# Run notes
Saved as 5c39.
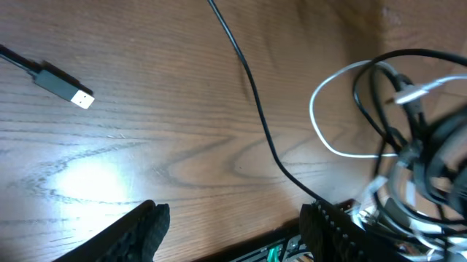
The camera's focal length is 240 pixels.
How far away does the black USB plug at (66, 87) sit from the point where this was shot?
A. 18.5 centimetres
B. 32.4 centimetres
A
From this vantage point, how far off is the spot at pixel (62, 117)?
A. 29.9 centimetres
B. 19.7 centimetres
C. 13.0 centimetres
B
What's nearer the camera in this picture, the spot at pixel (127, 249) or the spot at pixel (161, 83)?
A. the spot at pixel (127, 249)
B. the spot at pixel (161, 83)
A
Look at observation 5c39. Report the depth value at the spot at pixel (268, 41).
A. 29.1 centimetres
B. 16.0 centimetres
A
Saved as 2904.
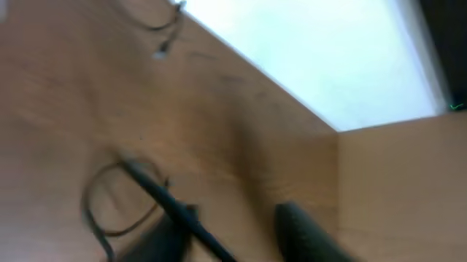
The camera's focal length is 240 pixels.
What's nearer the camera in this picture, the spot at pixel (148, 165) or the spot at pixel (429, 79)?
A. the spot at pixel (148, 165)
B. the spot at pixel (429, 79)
A
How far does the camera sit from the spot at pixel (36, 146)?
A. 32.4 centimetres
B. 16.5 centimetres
A
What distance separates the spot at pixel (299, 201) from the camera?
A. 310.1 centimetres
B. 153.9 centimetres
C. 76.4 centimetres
C
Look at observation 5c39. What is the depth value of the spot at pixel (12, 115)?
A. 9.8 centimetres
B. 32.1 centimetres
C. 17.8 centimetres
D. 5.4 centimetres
C
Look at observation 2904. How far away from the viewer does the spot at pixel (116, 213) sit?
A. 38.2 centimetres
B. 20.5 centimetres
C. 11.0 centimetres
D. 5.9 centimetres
A
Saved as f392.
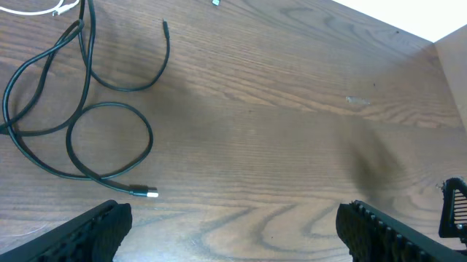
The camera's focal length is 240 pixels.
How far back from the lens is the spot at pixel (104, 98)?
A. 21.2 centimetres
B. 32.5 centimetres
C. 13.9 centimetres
B
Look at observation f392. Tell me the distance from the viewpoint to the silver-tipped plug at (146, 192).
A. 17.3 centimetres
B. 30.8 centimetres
B
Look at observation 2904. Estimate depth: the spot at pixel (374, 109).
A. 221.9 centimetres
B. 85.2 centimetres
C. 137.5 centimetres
B
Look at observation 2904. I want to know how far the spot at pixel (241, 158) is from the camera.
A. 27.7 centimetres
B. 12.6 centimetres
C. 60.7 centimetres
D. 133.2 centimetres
C
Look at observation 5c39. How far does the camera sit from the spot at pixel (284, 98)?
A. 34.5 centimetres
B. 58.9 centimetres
A
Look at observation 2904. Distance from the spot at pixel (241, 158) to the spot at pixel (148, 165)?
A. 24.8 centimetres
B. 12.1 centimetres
A
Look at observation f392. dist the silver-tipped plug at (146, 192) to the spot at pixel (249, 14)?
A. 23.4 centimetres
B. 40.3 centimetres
B
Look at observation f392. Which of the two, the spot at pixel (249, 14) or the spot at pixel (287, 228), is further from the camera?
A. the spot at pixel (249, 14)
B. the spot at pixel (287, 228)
A
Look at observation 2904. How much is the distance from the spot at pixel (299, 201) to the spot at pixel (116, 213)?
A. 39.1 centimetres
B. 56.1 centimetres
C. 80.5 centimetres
B
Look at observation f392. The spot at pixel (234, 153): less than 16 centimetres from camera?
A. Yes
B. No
B
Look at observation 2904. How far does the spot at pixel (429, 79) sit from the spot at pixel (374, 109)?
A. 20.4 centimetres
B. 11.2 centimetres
A
